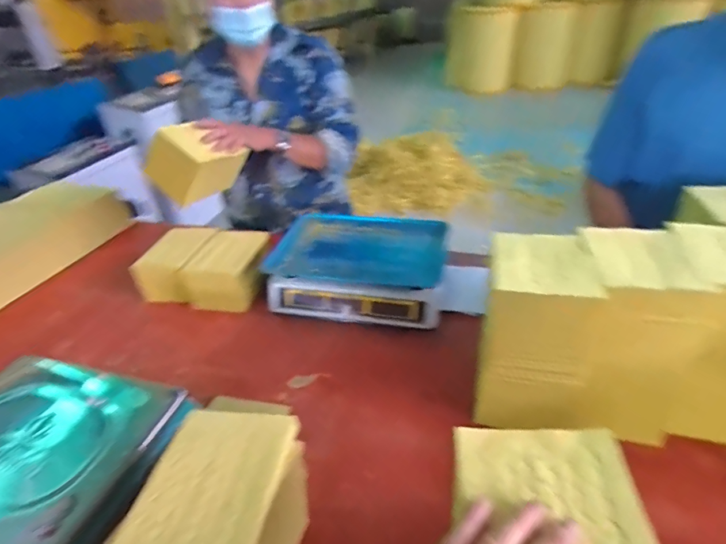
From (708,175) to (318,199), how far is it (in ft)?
2.89

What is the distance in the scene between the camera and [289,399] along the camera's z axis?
664 mm

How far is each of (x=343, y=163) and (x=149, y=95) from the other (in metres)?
1.41

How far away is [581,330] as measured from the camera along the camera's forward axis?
0.49m

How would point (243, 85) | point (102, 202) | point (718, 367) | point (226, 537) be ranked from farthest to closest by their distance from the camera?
1. point (102, 202)
2. point (243, 85)
3. point (718, 367)
4. point (226, 537)

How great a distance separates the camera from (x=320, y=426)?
23.72 inches

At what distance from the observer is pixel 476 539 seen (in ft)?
0.91

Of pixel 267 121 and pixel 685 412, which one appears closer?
pixel 685 412

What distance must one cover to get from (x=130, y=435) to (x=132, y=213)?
102.9 cm

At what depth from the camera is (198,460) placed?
1.345 ft

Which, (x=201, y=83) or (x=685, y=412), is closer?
(x=685, y=412)

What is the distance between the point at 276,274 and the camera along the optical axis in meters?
0.78

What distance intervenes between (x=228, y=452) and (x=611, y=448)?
1.098 ft

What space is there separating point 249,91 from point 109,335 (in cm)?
71.0

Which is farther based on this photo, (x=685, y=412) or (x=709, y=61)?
(x=709, y=61)

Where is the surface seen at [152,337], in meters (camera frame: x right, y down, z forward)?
(-0.391, 0.122, 0.788)

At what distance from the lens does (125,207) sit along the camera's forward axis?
1.32 meters

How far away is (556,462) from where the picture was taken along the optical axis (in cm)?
32.0

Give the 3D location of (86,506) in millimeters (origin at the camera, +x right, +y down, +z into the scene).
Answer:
(-281, 239, 431)

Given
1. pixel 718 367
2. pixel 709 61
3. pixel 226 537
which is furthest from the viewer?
pixel 709 61

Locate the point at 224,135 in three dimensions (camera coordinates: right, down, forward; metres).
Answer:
(-0.312, -0.309, 0.959)

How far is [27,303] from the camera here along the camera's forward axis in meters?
0.87

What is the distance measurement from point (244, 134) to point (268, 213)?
0.25 metres
